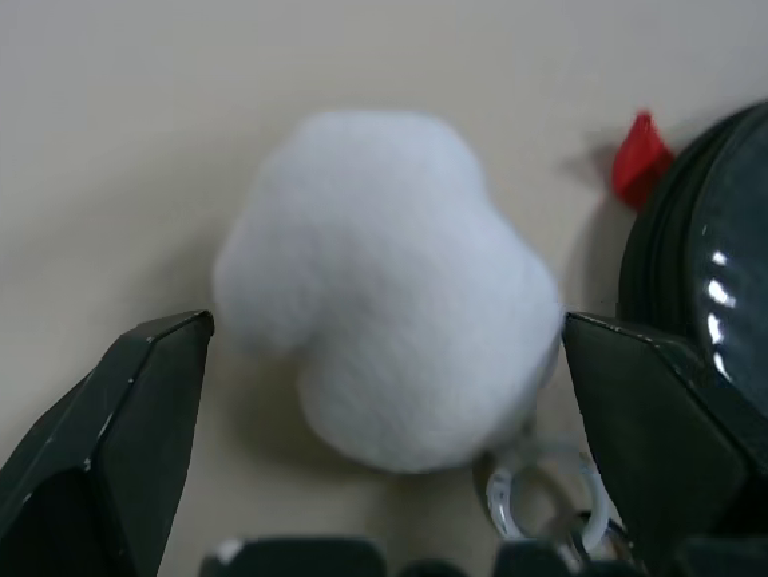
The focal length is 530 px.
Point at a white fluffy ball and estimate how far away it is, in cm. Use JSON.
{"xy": [386, 288], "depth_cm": 7.8}
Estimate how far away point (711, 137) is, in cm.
13.6
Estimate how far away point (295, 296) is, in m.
0.085
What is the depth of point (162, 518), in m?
0.073
